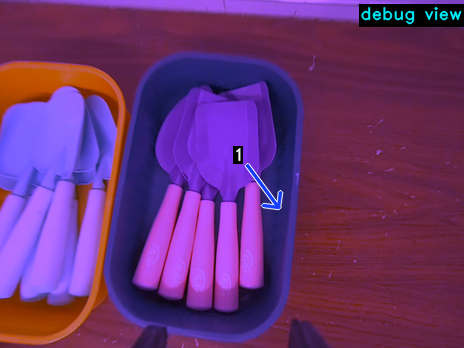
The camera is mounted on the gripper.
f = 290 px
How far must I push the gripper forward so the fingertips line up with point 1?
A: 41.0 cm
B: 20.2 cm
B
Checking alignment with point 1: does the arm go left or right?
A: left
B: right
B
